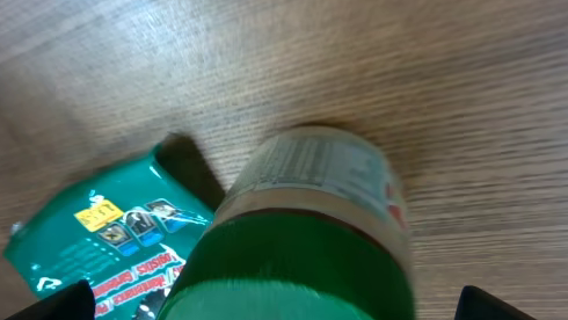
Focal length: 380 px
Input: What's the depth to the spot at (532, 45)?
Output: approx. 0.121 meters
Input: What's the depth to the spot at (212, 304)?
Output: approx. 0.082 meters
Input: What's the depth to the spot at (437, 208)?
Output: approx. 0.155 meters
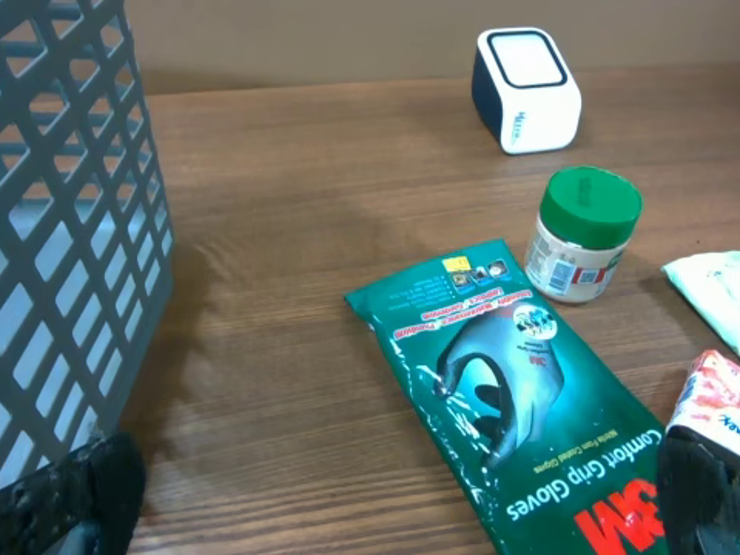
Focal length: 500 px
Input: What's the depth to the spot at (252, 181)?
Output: approx. 0.487 meters
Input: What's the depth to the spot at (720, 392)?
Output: approx. 0.287 meters
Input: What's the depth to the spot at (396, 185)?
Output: approx. 0.482 meters
